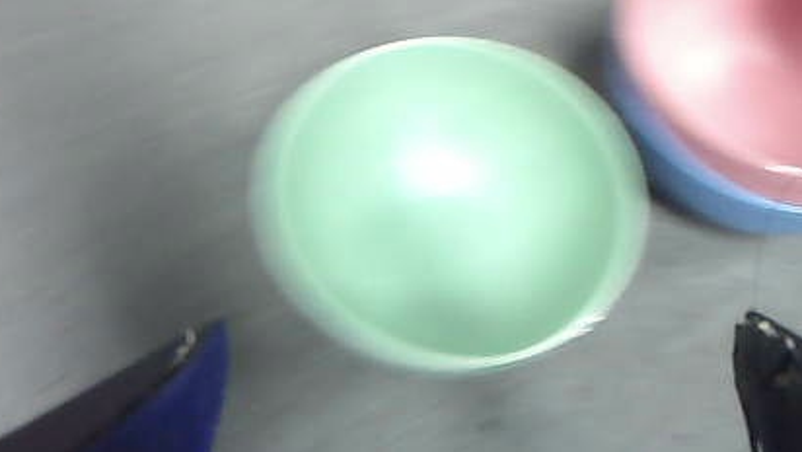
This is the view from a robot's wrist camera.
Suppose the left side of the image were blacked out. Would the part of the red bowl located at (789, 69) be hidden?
No.

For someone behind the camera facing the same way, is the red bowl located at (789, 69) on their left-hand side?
No.

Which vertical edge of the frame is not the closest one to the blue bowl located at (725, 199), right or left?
Left.

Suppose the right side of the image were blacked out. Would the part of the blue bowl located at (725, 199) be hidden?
Yes.

